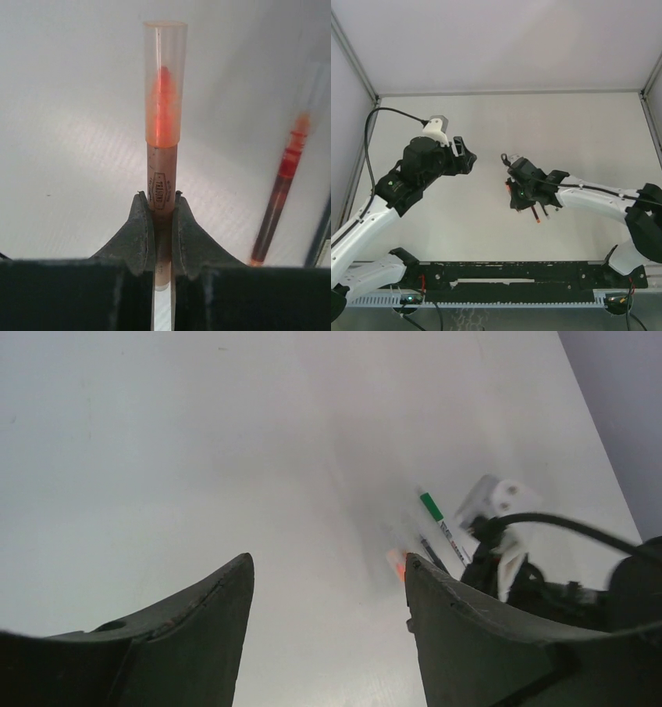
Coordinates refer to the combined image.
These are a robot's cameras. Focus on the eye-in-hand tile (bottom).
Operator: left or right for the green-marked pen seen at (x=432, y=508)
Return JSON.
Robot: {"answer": "right"}
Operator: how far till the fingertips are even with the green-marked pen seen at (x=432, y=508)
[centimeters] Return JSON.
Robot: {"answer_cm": 21.8}
